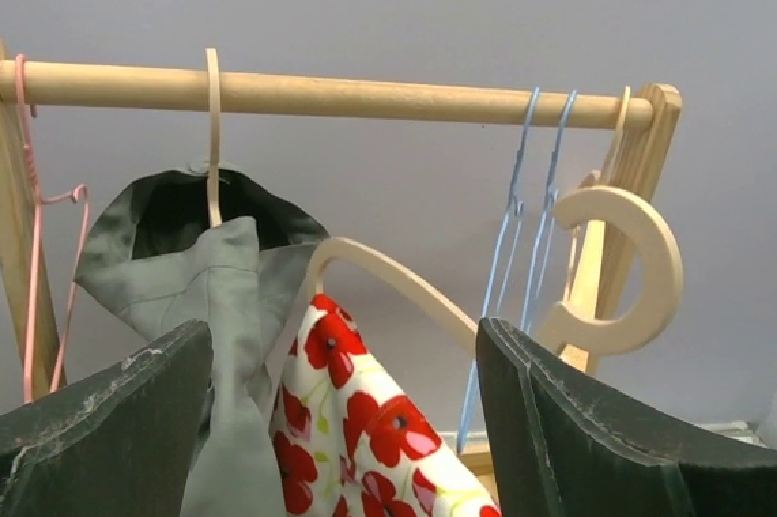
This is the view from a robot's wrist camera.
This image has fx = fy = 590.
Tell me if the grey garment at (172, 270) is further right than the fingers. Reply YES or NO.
NO
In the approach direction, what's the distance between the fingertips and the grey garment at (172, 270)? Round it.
18 cm
